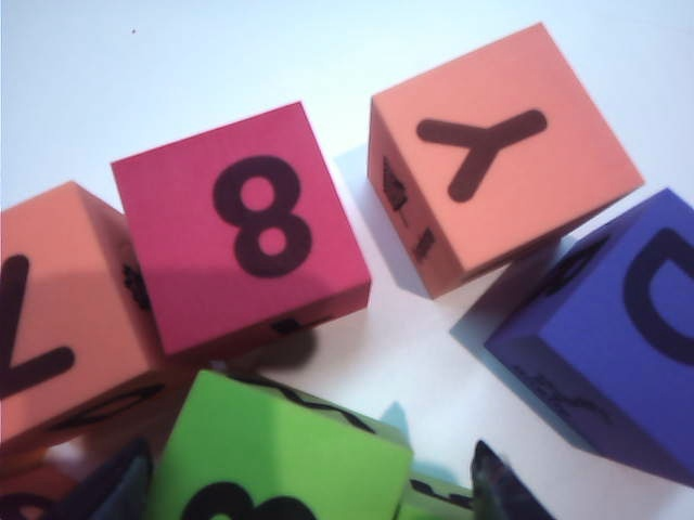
Question: Turning the image 90 degrees clockwise, in which half would the purple block near <607, 326> land, top or bottom?
Answer: bottom

Question: Sweeping across the image from its left edge, which of the purple block near <607, 326> or the lime-green block near <284, 456> would the gripper draw level with first?
Answer: the lime-green block

